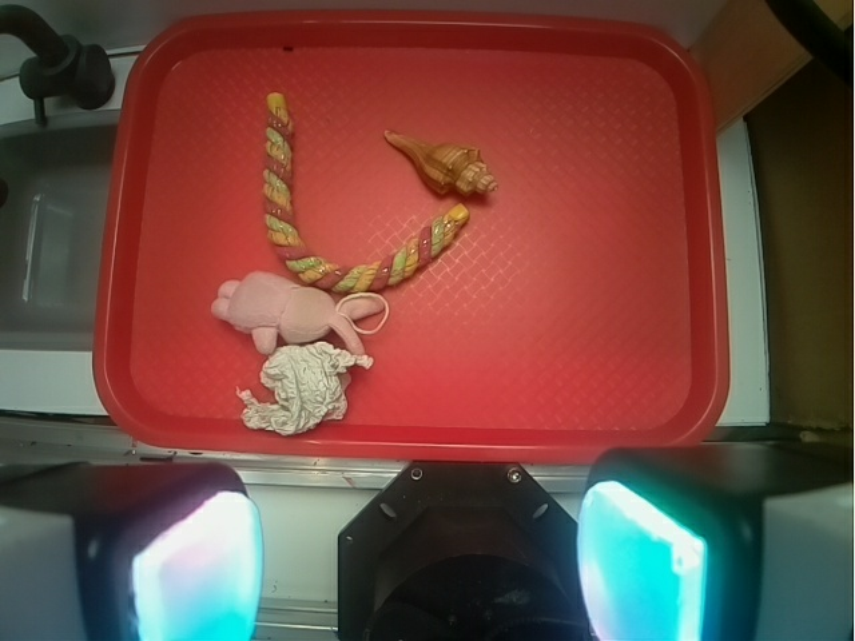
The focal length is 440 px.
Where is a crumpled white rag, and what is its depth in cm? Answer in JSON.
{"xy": [302, 386], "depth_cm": 26.4}
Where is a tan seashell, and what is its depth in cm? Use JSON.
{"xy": [442, 164], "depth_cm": 28.6}
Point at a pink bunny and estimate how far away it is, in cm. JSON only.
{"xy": [282, 307], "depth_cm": 26.4}
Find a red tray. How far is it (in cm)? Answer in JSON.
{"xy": [589, 269], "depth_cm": 29.2}
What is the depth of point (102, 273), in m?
0.29
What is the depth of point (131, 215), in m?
0.30
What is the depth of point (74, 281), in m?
0.31
